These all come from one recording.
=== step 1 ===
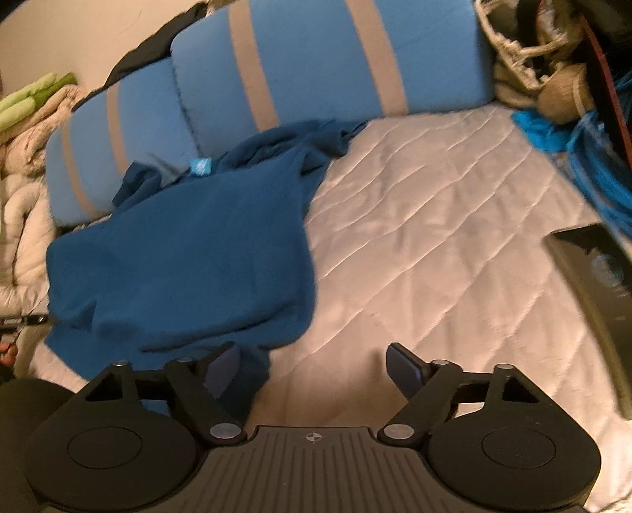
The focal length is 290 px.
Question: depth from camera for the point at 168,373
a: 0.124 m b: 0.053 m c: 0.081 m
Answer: c

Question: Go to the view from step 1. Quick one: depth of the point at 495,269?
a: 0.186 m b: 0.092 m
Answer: a

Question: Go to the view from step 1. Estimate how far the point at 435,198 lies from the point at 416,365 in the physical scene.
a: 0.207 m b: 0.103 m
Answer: a

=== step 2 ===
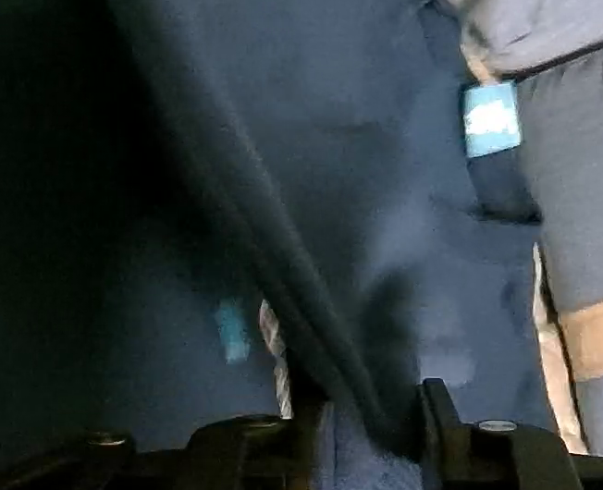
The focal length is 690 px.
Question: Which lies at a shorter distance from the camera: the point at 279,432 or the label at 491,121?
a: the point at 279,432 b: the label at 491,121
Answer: a

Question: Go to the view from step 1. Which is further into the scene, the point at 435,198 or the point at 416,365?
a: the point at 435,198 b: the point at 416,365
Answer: a

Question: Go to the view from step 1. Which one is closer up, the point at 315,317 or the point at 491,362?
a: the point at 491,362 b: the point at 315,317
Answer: a

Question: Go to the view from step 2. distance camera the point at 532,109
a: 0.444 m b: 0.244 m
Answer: a

